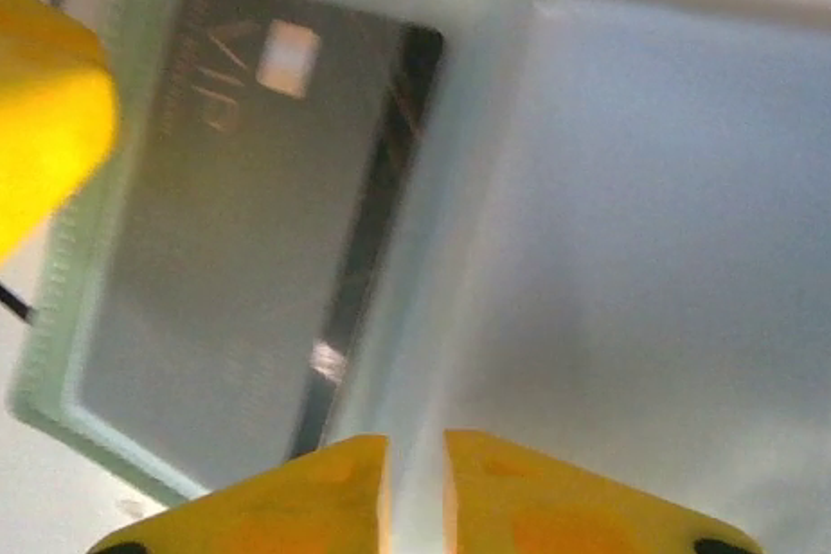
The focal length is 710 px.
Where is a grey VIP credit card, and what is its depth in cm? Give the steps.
Location: (288, 112)
Edge pixels: (186, 474), (318, 3)
Size in the image = √((318 − 186)² + (474 − 3)²) = 489 px
Physical size ≈ 9.0 cm
Depth = focal length × physical size ÷ size in the image = 710 × 9.0 ÷ 489 = 13.1 cm
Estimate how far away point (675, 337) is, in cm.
9.3
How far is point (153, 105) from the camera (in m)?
0.14
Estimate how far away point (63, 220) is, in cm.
14.9
